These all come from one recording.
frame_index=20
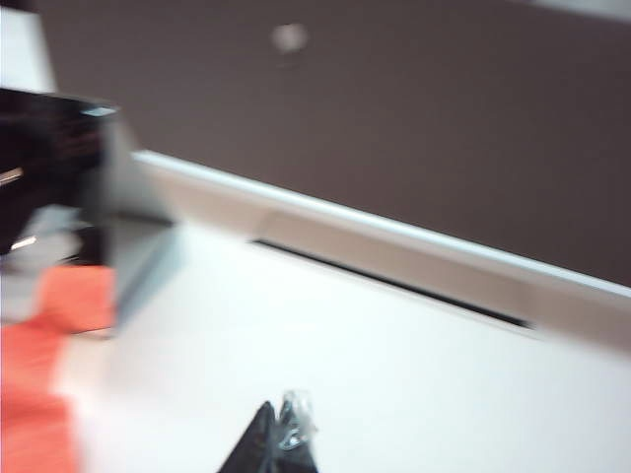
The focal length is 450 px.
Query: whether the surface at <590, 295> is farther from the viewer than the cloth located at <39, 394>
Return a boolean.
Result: True
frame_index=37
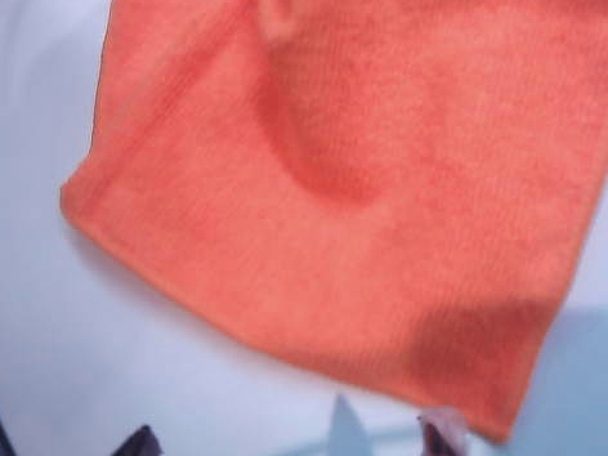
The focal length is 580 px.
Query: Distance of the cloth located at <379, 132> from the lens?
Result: 6.8 inches
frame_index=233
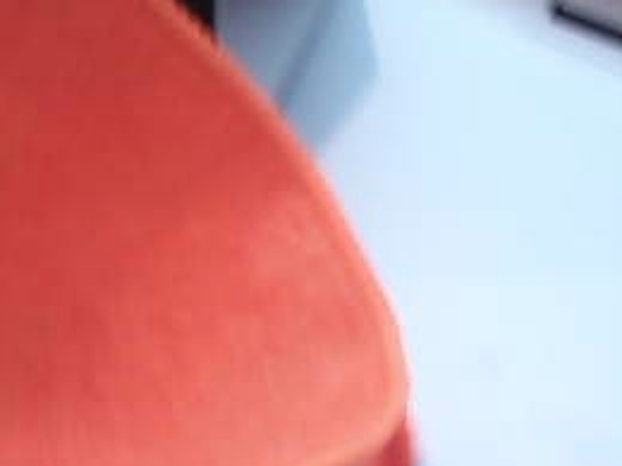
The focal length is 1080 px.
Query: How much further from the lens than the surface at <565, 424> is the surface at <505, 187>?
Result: 2.8 inches
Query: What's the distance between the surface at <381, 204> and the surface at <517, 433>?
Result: 4.6 inches
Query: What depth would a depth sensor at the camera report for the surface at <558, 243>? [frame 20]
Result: 24.4 inches
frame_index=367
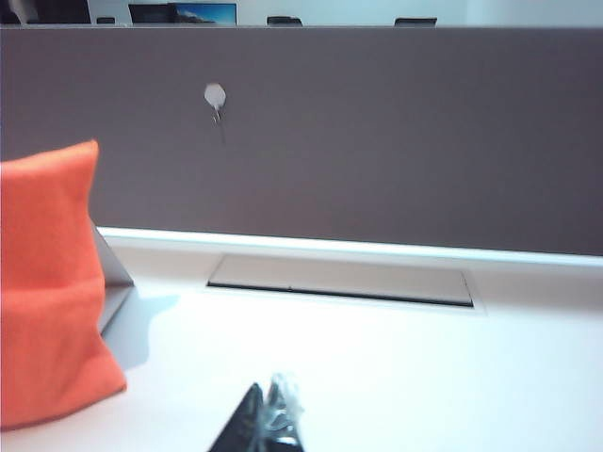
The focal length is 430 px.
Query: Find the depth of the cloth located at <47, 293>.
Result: 15.6 inches
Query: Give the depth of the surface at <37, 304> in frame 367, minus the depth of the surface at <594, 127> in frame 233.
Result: -3.9 inches
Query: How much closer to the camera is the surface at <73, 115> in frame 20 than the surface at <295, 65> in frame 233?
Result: 3.6 inches
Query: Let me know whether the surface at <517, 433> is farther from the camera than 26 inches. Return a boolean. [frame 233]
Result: False
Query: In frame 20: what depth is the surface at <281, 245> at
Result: 24.7 inches
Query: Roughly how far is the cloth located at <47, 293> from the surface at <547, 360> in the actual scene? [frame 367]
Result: 20.4 inches
